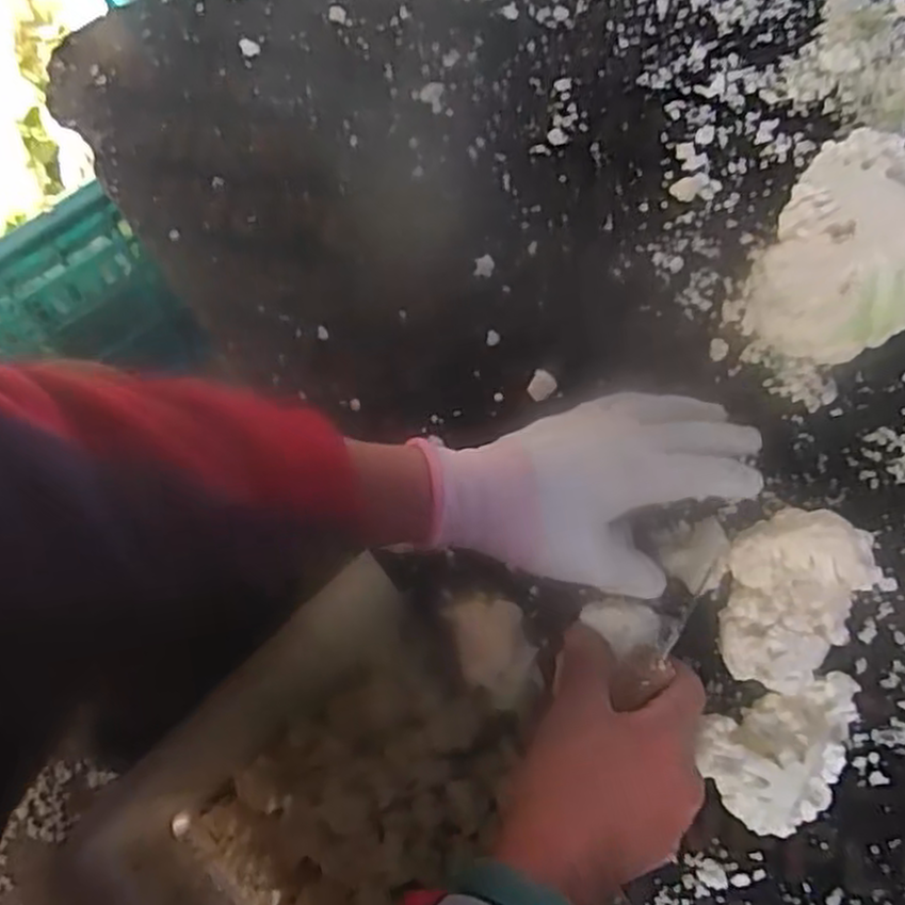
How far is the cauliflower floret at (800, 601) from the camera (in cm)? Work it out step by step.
Endpoints: (795, 508), (795, 693)
True size ≈ 9.5 cm
Size in pixels = 693 - 508 = 185 px
Focal length ≈ 780 px
Distance = focal length * true size / size in pixels = 780 * 9.5 / 185 = 40.1 cm
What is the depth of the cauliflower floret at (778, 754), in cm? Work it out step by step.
Endpoints: (778, 693), (778, 838)
True size ≈ 7.5 cm
Size in pixels = 838 - 693 = 145 px
Distance = focal length * true size / size in pixels = 780 * 7.5 / 145 = 40.3 cm
